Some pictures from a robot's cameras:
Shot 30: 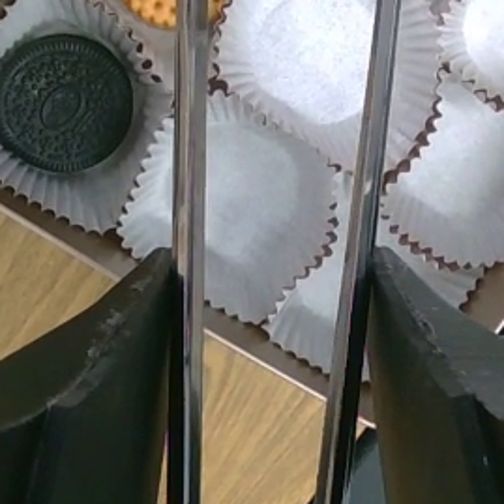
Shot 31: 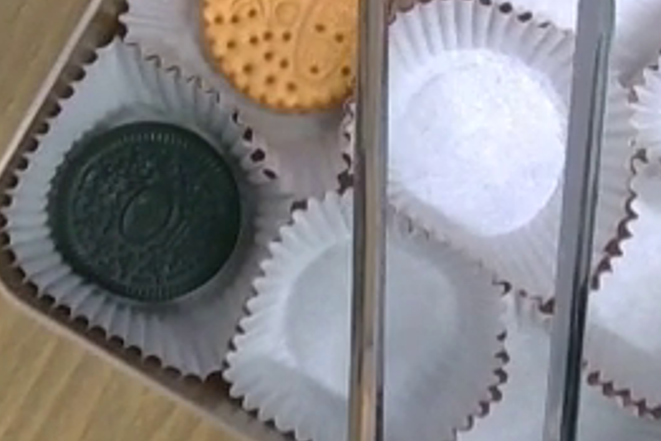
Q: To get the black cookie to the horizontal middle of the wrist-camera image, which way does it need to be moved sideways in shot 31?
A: right
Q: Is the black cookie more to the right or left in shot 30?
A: left
